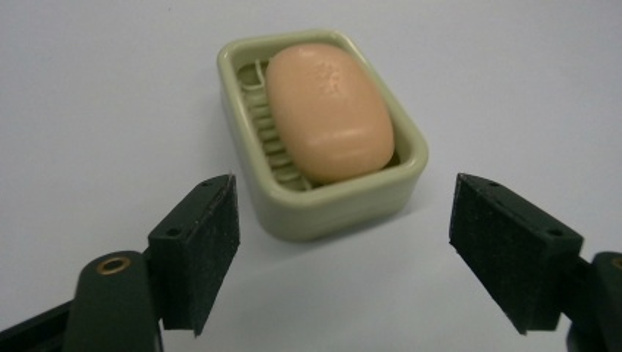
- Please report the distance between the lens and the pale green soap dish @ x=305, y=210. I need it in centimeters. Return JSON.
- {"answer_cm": 14.0}
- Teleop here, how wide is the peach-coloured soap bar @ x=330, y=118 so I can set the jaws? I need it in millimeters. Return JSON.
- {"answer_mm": 54}
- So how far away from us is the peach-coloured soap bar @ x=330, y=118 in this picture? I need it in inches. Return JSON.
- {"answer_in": 5.8}
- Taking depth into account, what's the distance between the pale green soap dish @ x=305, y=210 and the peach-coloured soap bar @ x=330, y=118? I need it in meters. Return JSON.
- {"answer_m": 0.044}
